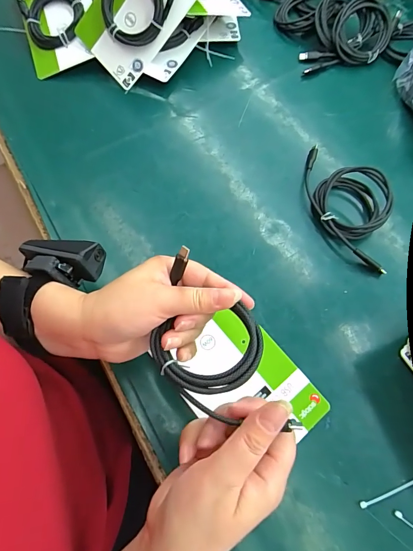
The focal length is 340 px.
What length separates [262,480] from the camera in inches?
8.16

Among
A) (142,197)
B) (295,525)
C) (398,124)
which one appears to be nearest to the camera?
(295,525)

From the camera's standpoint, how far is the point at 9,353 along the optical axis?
0.244m

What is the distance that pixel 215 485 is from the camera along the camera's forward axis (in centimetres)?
19.7

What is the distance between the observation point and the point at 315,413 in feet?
1.015

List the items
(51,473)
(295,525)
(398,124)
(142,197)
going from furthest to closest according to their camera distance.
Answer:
(398,124), (142,197), (295,525), (51,473)

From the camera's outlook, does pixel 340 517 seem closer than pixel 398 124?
Yes

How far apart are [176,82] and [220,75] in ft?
0.202

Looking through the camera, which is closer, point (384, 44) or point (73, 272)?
point (73, 272)

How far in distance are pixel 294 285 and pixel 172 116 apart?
26.8 cm

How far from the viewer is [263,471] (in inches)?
8.27

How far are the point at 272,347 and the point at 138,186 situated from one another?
0.230 meters

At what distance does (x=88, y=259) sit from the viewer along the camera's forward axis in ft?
0.940

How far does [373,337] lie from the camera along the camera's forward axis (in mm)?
339

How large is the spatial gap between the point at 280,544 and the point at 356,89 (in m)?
0.529

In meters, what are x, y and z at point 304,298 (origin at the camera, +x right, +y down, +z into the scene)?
(0.100, 0.024, 0.349)

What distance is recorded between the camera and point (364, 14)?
1.629 feet

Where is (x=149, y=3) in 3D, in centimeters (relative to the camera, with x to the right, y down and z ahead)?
(-6.8, -32.4, 40.8)

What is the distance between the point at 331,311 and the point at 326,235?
3.48 inches

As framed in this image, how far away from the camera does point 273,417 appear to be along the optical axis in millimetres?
205

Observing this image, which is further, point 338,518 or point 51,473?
point 338,518

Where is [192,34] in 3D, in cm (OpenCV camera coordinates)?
(-1.9, -32.7, 46.6)

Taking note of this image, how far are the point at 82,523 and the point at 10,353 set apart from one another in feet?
0.464
